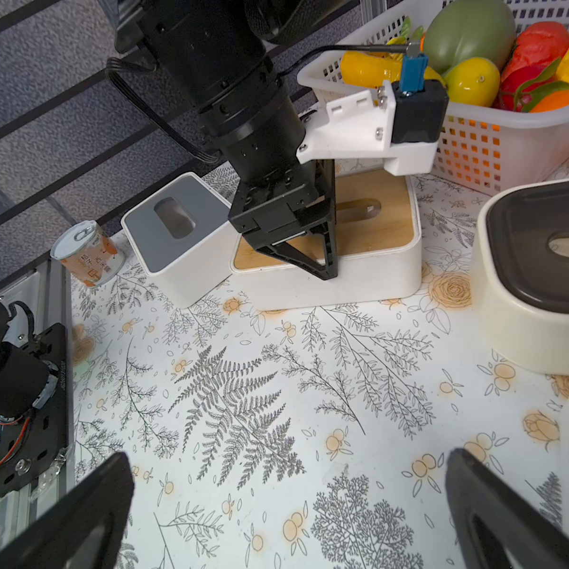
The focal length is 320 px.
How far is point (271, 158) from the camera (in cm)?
20.2
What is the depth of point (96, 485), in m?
0.080
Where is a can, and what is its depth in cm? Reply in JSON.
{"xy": [87, 252], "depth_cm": 45.9}
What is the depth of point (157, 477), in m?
0.273
